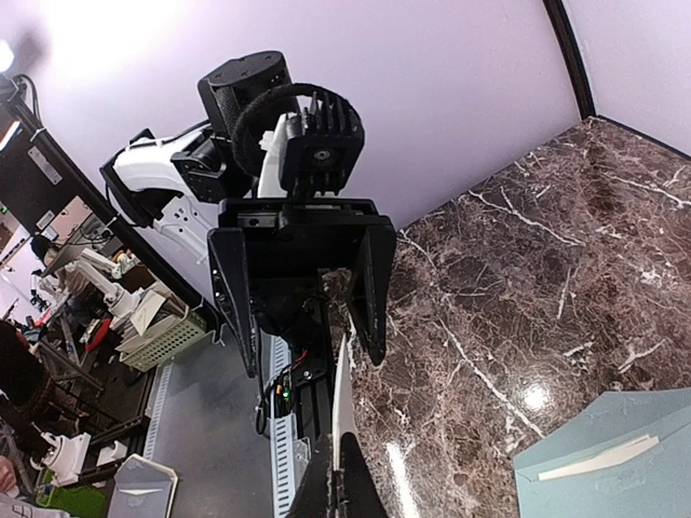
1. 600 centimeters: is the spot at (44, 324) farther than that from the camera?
no
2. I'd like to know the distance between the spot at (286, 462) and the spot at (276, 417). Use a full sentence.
The distance of the spot at (286, 462) from the spot at (276, 417) is about 8.9 centimeters.
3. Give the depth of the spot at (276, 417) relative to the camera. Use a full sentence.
From the viewpoint of this photo, the spot at (276, 417) is 55.4 centimeters away.
